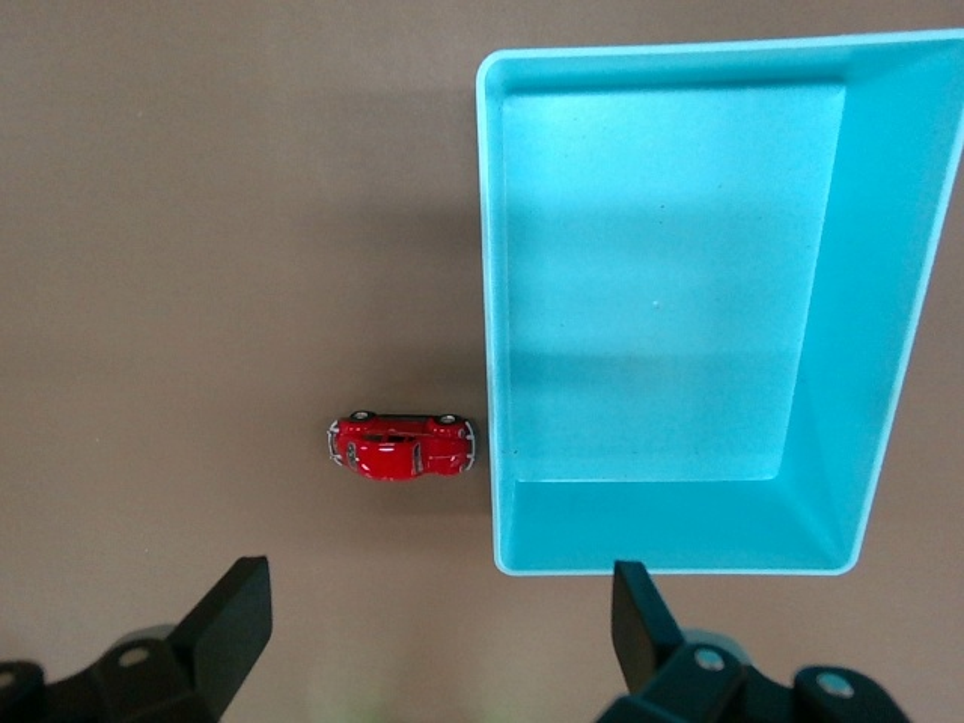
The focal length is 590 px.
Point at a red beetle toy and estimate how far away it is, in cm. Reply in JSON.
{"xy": [401, 445], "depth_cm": 43.8}
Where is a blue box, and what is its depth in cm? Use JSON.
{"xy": [493, 302], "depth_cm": 33.9}
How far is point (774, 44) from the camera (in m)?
0.267
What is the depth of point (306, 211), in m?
0.411
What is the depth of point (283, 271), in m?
0.428
